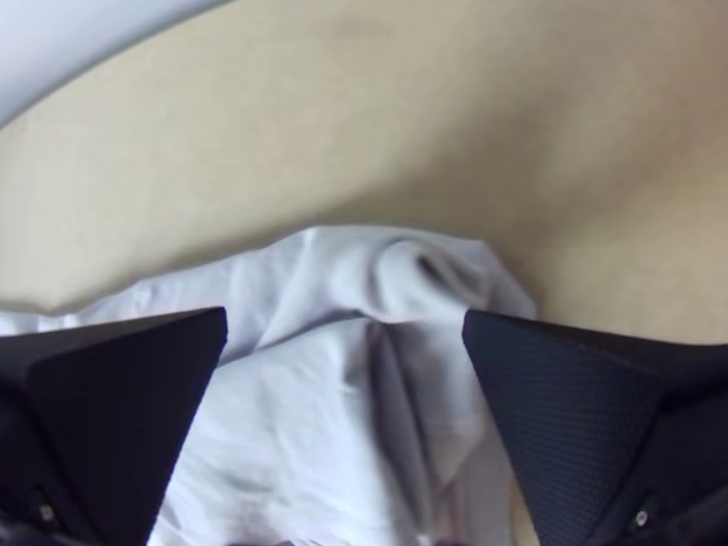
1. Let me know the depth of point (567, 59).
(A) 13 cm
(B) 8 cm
(A)
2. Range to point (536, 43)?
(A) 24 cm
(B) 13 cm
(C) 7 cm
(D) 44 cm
(B)
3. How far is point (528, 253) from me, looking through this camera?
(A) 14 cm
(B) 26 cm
(A)
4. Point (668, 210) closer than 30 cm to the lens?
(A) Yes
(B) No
(A)
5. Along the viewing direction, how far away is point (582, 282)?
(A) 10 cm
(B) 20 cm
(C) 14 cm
(C)
